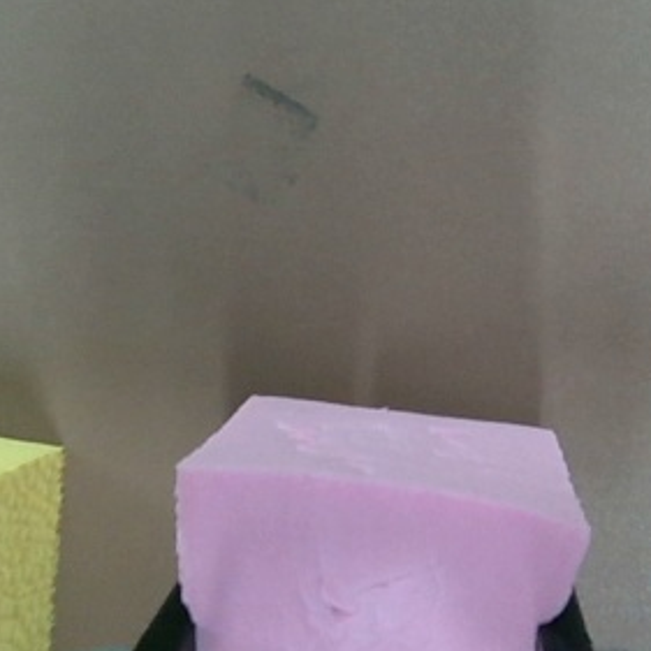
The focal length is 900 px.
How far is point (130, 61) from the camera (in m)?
0.206
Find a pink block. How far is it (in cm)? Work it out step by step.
Location: (376, 557)
Edge pixels: (195, 619), (533, 641)
Size in the image = sqrt((533 - 195)^2 + (641 - 619)^2) = 339 px
Real size ≈ 5.0 cm
Distance = focal length * real size / size in the image = 900 * 5.0 / 339 = 13.3 cm
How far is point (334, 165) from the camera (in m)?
0.200
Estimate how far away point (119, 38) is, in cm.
20.6
